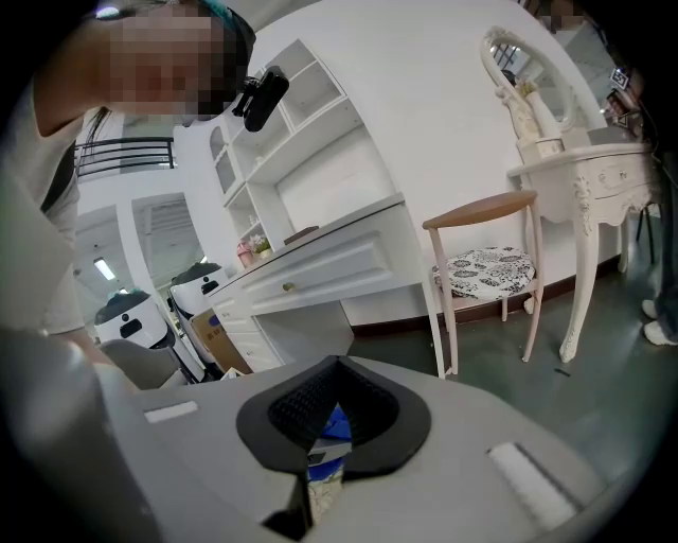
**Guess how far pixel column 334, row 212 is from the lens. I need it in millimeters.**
909

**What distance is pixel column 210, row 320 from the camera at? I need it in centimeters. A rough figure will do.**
89

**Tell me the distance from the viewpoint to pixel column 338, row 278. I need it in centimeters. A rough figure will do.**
35

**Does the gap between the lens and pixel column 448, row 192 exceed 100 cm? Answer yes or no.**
no

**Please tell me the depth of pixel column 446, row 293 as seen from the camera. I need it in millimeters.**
479

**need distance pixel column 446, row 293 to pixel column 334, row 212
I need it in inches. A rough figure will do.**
28

